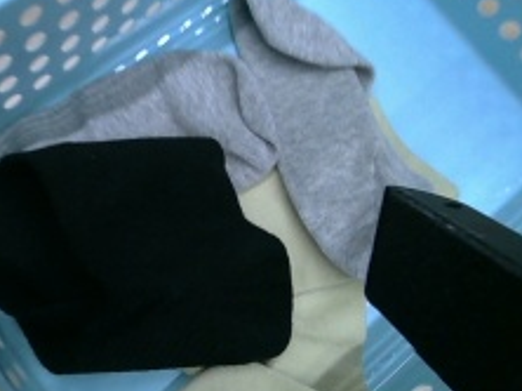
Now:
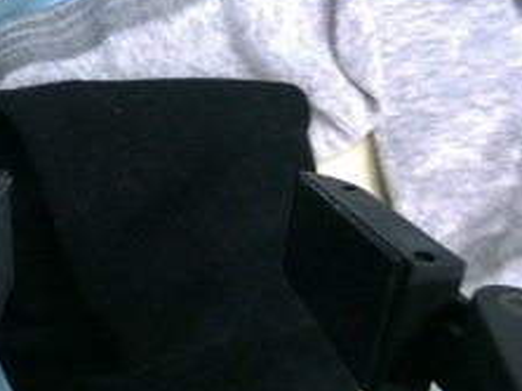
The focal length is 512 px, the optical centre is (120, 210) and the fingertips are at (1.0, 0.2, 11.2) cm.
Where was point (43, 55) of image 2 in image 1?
[47, 136]
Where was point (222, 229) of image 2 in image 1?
[169, 228]
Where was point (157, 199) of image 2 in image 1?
[123, 208]
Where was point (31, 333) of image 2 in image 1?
[49, 309]
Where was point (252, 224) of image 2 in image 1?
[191, 226]
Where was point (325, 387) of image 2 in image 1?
[261, 338]
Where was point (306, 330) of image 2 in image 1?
[239, 295]
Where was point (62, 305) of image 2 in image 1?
[69, 286]
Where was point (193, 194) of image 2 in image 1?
[147, 205]
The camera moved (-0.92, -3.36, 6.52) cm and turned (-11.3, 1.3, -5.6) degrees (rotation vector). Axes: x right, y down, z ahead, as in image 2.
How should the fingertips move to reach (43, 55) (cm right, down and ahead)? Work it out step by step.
Match in image 1: (47, 136)
Lens distortion: small
Corrected for the turn = (47, 136) rotated by (11.3, -1.3, 5.6) degrees = (44, 20)
Disparity in y = 20 − 55 = -35 px
Pixels from centre = 20 − 210 = -190 px
Depth = (focal length × move down − pixels from centre × move ahead) ÷ disparity = (512 × (-3.36) − (-190) × 6.52) ÷ (-35) = (-1720.32 − (-1238.8)) ÷ (-35) = -481.52 ÷ (-35) = 13.8 cm
Right of the camera = (x − centre x) × depth ÷ focal length = (43 − 120) × 13.8 ÷ 512 = -2.1 cm
Down from the camera = (y − centre y) × depth ÷ focal length = (55 − 210) × 13.8 ÷ 512 = -4.2 cm
Offset = (right, down, depth) − fingertips = (-2.1, -4.2, 13.8) − (1.0, 0.2, 11.2) = (-3.1, -4.4, 2.6) cm
Between the fingers? no
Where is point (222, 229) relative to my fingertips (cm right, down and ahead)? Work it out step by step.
Match in image 1: (169, 228)
Lens distortion: small
Corrected for the turn = (169, 228) rotated by (11.3, -1.3, 5.6) degrees = (161, 131)
Disparity in y = 131 − 229 = -98 px
Pixels from centre = 131 − 210 = -79 px
Depth = (focal length × move down − pixels from centre × move ahead) ÷ disparity = (512 × (-3.36) − (-79) × 6.52) ÷ (-98) = (-1720.32 − (-515.08)) ÷ (-98) = -1205.24 ÷ (-98) = 12.3 cm
Right of the camera = (x − centre x) × depth ÷ focal length = (222 − 120) × 12.3 ÷ 512 = 2.5 cm
Down from the camera = (y − centre y) × depth ÷ focal length = (229 − 210) × 12.3 ÷ 512 = 0.5 cm
Offset = (right, down, depth) − fingertips = (2.5, 0.5, 12.3) − (1.0, 0.2, 11.2) = (1.5, 0.3, 1.1) cm
Between the fingers? maybe
